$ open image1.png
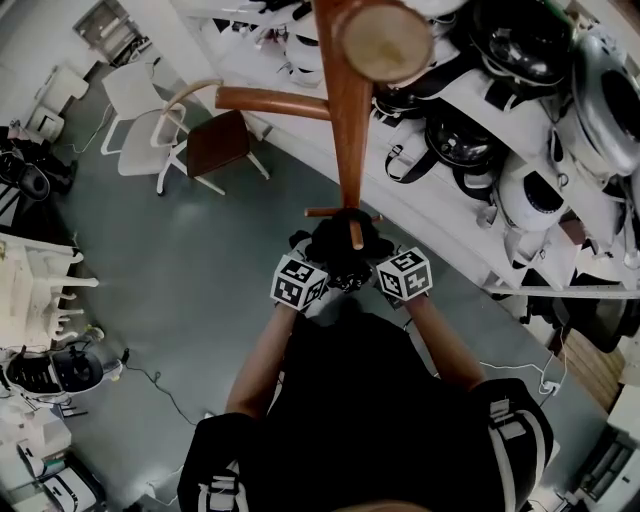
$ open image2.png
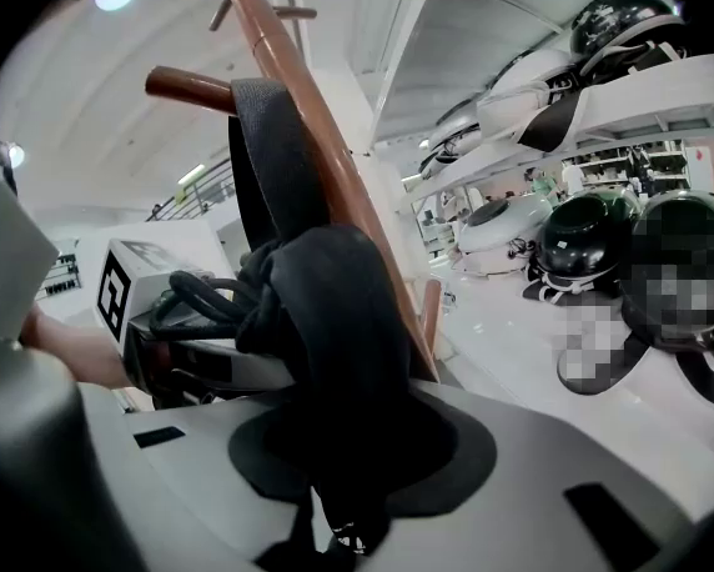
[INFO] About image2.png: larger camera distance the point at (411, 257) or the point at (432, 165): point at (411, 257)
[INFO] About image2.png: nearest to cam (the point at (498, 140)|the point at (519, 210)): point at (498, 140)
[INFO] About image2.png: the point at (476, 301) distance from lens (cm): 65.4
